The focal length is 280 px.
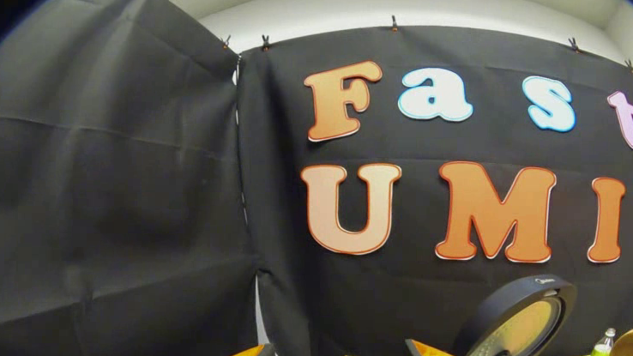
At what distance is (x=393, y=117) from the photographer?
0.85 metres

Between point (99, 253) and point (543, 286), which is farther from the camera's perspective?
point (99, 253)

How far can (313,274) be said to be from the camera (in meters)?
0.95

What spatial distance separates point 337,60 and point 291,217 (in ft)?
2.34

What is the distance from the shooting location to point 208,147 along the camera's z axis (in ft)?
2.92

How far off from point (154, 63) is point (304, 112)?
571mm

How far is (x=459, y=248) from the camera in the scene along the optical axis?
690mm

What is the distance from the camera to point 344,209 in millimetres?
884

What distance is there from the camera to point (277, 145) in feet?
3.49

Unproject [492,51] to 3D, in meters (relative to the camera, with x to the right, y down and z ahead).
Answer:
(0.590, -0.551, 0.728)

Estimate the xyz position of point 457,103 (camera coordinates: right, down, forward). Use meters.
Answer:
(0.434, -0.290, 0.765)

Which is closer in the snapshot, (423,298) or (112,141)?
(112,141)

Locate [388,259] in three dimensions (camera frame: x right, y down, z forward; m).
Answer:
(0.223, 0.283, 0.794)

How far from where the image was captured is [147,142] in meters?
0.62

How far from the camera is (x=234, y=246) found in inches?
35.02

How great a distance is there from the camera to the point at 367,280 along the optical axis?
2.681ft

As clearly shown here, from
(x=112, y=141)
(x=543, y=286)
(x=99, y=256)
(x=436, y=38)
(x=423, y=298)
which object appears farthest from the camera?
(x=436, y=38)

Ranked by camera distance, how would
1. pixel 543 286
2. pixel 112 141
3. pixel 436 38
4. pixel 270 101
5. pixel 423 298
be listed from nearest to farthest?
pixel 543 286, pixel 112 141, pixel 423 298, pixel 436 38, pixel 270 101

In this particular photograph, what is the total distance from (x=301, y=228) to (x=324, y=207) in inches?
5.93

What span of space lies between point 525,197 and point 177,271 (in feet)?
3.24

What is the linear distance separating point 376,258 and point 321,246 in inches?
8.05

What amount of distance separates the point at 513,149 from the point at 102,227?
3.532ft

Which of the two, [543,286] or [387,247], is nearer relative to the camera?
[543,286]
